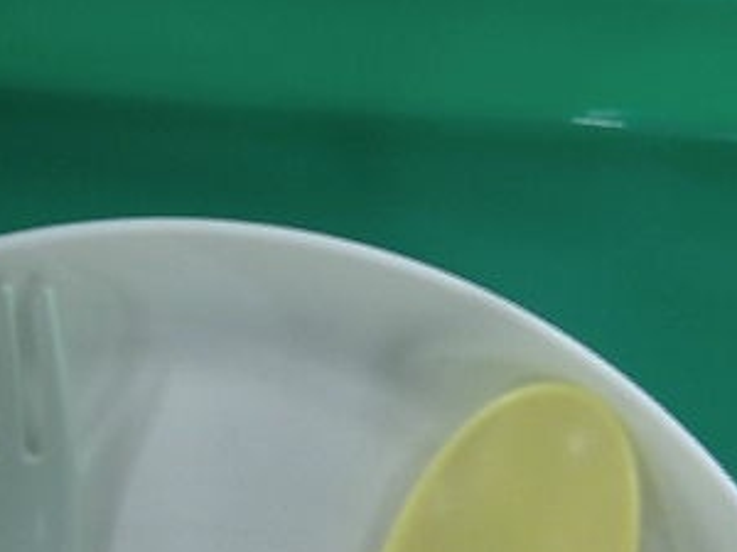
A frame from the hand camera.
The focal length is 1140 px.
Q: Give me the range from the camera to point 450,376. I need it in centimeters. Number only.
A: 16.0
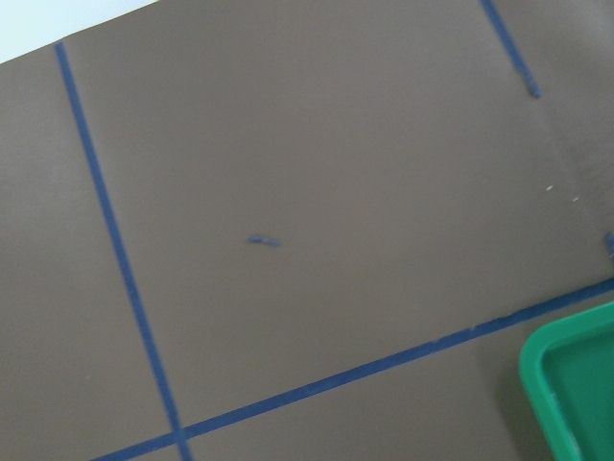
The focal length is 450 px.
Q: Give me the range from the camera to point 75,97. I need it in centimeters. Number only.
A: 44.0
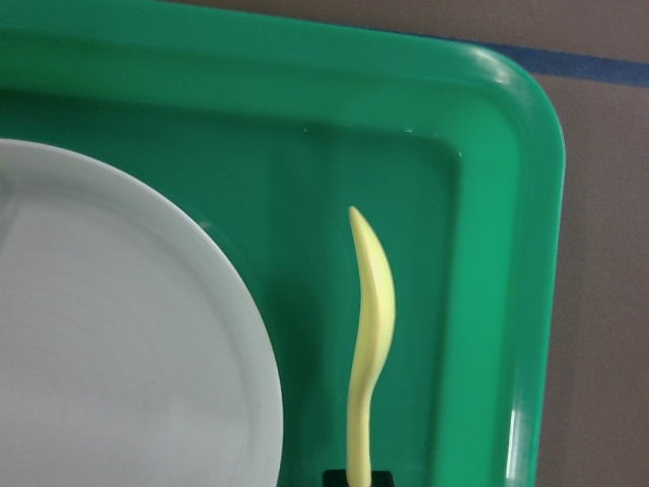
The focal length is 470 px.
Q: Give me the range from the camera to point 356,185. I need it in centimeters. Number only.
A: 18.3
